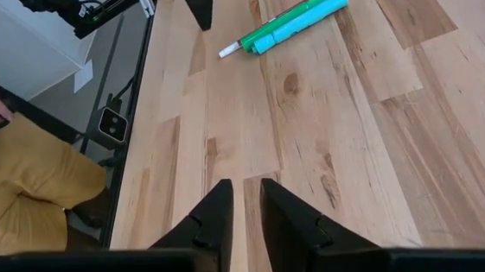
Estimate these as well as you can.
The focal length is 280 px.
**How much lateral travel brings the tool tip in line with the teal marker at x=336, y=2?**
Right by 5 inches

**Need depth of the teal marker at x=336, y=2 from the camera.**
Around 13 inches

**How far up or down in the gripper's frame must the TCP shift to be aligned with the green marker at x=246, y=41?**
Up by 2 inches

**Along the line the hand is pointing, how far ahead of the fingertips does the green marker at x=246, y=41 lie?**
Around 12 inches

